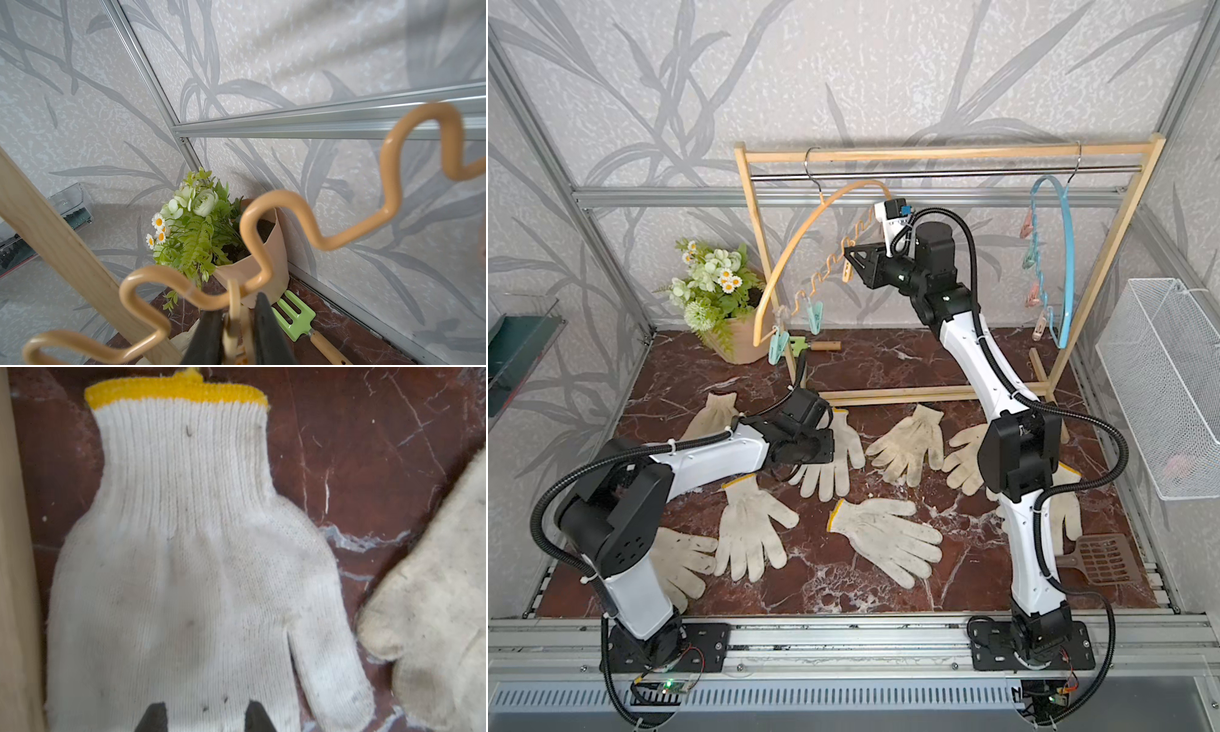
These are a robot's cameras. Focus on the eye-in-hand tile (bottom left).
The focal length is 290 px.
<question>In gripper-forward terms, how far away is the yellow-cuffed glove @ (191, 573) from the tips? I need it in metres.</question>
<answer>0.041</answer>
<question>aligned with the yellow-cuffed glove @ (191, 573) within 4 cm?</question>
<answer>Yes.</answer>
